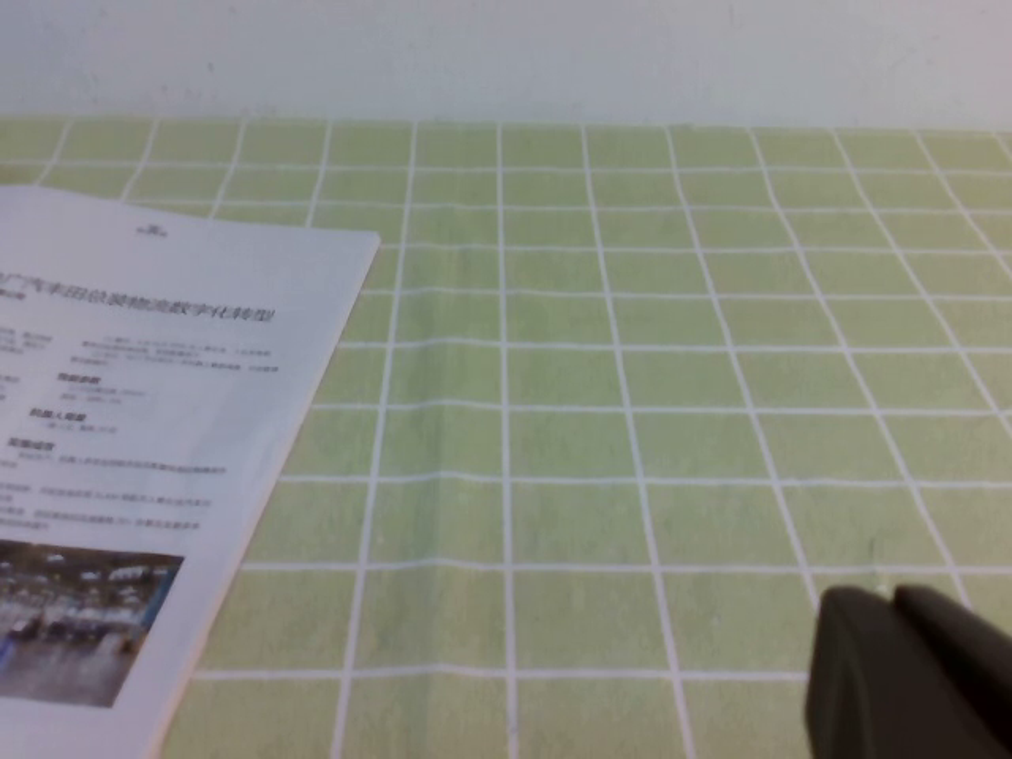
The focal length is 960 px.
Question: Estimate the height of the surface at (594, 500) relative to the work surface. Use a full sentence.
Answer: Measured up from the work surface, the surface at (594, 500) is at 0.000 meters.

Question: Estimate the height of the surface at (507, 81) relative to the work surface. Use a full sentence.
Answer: The surface at (507, 81) is 0.027 meters above the work surface.

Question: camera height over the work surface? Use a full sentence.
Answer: The lens's height over the work surface is 0.245 meters.

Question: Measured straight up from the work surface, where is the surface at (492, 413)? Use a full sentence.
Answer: Measured up from the work surface, the surface at (492, 413) is at 0.000 meters.

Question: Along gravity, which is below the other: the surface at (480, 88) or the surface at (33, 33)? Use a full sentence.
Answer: Of the surface at (480, 88) and the surface at (33, 33), the surface at (480, 88) is lower.

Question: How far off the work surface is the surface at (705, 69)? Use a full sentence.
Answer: Relative to the work surface, the height of the surface at (705, 69) is 0.037 meters.

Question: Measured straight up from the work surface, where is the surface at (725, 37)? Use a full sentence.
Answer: The surface at (725, 37) is 0.055 meters above the work surface.

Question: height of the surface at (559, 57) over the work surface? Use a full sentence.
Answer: Measured up from the work surface, the surface at (559, 57) is at 0.042 meters.

